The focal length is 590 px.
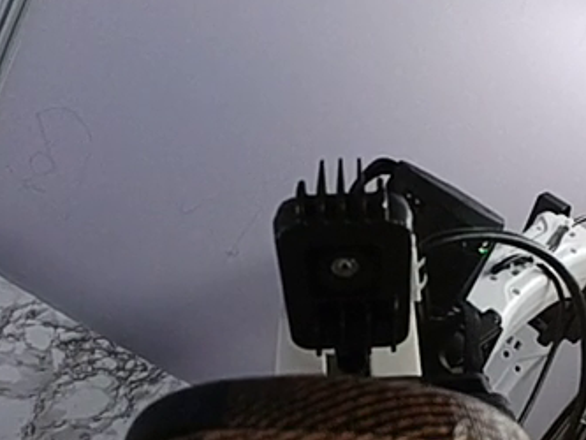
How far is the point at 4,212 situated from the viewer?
853 millimetres

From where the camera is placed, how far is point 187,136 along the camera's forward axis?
79.0 centimetres

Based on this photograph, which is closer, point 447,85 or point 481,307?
point 481,307

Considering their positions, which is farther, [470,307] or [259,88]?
[259,88]

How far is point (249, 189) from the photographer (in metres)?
0.791

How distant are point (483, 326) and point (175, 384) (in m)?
0.537

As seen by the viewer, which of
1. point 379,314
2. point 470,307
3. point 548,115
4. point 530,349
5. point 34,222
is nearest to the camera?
point 379,314

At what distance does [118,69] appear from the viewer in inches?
30.99

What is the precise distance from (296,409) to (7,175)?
0.892m

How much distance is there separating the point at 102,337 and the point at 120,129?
0.944 ft

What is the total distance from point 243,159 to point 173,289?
213 millimetres

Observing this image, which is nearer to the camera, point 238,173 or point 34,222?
point 238,173

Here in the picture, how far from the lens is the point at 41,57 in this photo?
0.800m

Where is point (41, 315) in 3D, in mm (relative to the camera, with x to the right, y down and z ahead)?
(-343, 127, 752)

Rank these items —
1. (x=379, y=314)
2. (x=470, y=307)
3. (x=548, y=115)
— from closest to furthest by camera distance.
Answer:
(x=379, y=314) < (x=470, y=307) < (x=548, y=115)

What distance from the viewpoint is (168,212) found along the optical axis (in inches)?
32.03

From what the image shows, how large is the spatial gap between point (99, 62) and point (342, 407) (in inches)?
31.89

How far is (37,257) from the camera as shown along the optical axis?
2.813ft

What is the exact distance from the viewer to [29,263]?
861mm

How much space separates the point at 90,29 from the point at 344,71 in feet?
1.190

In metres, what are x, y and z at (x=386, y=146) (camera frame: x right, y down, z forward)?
(0.119, -0.094, 0.754)

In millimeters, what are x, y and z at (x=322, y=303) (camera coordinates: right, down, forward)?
(9, 24, 170)

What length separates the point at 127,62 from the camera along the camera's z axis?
783mm
